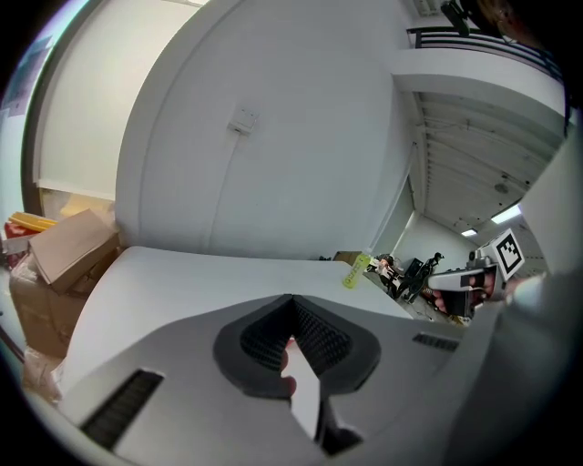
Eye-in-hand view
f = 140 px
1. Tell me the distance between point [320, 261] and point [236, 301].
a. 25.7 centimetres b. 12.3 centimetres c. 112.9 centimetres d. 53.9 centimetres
d
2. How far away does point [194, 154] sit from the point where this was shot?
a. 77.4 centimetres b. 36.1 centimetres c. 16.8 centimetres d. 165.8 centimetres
b
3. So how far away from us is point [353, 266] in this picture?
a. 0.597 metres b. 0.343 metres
a
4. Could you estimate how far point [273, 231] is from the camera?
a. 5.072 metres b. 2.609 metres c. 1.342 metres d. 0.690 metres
d
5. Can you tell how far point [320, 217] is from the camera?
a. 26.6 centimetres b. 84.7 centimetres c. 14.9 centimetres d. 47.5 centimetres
b
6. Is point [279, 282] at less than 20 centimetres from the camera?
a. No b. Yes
a
